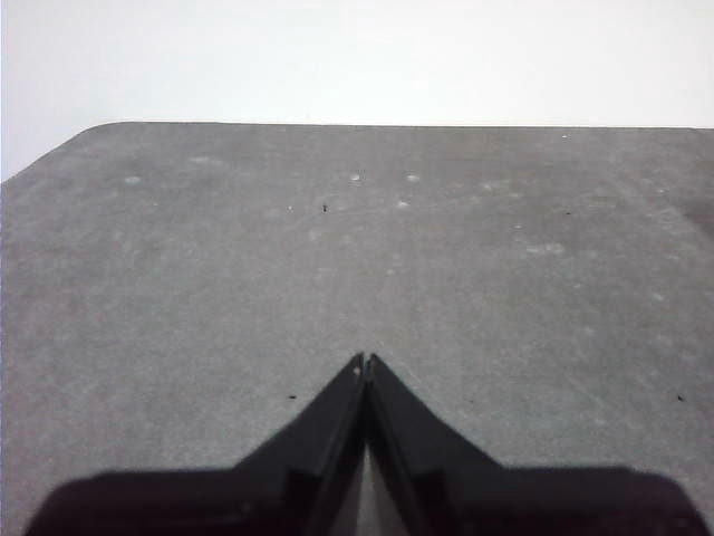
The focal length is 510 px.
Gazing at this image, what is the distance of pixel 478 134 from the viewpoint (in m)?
0.694

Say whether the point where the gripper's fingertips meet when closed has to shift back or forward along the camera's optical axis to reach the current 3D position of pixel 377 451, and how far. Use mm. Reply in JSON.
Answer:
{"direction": "back", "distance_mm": 29}

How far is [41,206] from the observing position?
1.593 feet

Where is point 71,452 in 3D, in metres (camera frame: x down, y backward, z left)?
(0.090, -0.247, 0.143)

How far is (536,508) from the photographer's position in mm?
52

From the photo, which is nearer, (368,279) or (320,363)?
(320,363)

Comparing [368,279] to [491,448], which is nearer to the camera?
[491,448]

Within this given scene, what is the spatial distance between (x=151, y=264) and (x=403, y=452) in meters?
0.362

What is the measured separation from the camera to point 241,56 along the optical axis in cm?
68.2

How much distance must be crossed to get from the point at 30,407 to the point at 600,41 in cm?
74.0

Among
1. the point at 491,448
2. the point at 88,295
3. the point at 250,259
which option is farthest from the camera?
the point at 250,259

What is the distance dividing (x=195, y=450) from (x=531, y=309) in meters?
0.233

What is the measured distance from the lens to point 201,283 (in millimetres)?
376

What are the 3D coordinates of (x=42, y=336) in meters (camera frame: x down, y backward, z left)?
(0.043, -0.321, 0.203)

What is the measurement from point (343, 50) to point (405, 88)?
0.098 meters

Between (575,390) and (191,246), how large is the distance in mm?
309

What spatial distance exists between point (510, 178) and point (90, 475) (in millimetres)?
477

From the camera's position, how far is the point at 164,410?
271 mm

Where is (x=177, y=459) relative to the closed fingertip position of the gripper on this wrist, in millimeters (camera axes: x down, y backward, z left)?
(65, -112, 90)

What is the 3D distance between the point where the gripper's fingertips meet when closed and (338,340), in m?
0.192

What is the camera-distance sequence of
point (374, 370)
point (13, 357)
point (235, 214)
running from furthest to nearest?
point (235, 214), point (13, 357), point (374, 370)

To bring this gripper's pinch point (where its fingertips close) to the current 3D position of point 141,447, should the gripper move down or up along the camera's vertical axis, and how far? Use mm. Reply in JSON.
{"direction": "down", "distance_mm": 61}

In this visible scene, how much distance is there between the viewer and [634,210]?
49.6 cm

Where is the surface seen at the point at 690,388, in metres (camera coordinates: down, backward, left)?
(0.068, -0.292, -0.186)

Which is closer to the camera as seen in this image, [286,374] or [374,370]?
[374,370]

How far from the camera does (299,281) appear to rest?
380mm

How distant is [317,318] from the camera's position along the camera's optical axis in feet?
1.122
